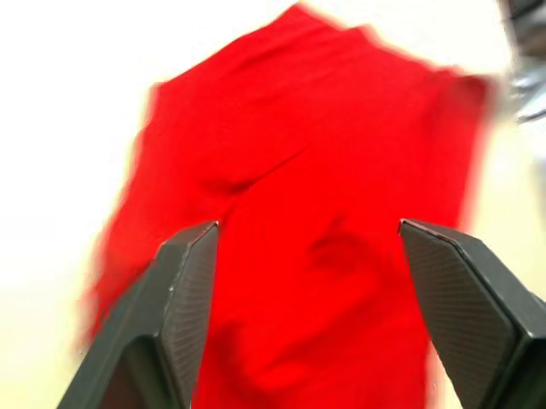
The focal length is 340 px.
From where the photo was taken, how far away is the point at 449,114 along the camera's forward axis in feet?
1.029

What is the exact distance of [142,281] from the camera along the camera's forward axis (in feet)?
0.217

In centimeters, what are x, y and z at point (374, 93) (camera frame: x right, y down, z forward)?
(9.7, -10.6, 32.2)

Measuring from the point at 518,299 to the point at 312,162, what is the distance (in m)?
0.202

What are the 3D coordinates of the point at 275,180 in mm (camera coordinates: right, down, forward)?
(2, -16, 237)

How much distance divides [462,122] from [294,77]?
0.162m

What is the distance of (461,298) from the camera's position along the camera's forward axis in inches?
2.72

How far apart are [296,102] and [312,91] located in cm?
2.6

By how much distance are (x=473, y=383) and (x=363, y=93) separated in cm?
29.4

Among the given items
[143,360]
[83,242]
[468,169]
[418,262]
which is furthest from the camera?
[468,169]

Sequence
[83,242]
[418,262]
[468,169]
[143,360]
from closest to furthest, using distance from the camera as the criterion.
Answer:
1. [143,360]
2. [418,262]
3. [83,242]
4. [468,169]

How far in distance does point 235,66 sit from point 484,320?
298 millimetres

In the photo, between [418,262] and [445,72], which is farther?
[445,72]

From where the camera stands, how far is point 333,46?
0.360 m

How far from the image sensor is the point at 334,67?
0.337m

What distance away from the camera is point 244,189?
0.224 meters

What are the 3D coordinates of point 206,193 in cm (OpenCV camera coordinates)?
(-4.3, -0.6, 21.6)

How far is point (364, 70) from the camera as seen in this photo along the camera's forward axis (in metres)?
0.342

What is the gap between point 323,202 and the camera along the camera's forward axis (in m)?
0.235

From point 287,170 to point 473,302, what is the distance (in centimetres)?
18.6

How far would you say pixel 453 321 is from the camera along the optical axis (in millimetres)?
72

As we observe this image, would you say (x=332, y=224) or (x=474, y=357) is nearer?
(x=474, y=357)

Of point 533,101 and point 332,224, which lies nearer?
point 332,224
